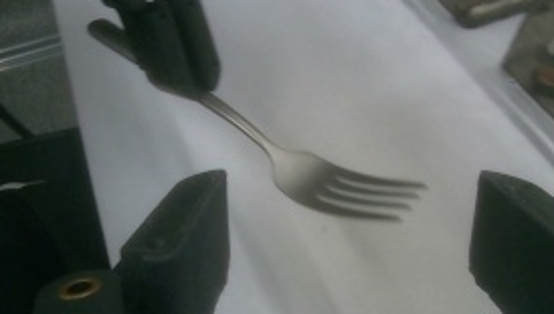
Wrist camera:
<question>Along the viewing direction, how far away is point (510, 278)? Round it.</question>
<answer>~8 centimeters</answer>
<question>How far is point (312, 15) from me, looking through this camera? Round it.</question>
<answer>~32 centimeters</answer>
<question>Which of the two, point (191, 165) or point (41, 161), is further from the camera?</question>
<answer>Point (41, 161)</answer>
